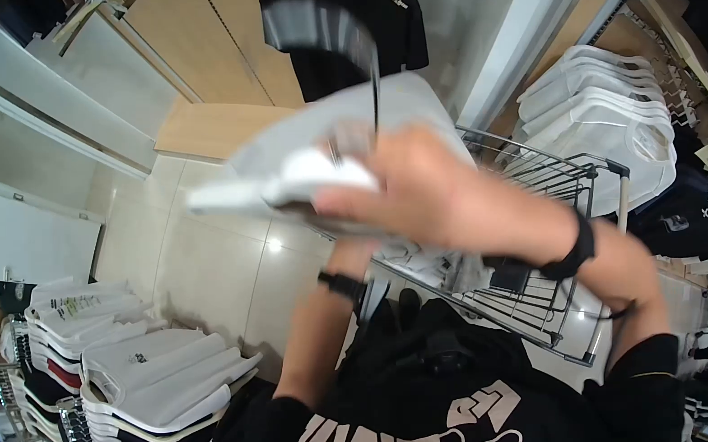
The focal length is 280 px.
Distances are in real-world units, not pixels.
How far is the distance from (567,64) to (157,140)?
242.9 cm

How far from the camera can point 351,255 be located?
41.5 centimetres

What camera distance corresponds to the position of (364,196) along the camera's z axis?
162 mm

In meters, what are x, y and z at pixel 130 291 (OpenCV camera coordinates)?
(-1.275, 0.392, 1.162)

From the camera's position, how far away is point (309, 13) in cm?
61.2

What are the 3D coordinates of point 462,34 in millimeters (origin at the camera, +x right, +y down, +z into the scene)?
(404, -714, 817)

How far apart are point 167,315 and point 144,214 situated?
0.81 m

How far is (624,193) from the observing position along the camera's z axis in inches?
18.02

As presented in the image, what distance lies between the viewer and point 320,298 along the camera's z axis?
1.284 feet

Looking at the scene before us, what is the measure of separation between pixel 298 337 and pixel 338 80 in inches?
33.99

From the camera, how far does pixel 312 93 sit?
103.5 cm

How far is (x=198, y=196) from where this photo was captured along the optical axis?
1.72 meters

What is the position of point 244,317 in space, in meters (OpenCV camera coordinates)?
(-0.651, 0.569, 1.483)

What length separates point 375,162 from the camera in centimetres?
15.1

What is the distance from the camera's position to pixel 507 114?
3.526 feet
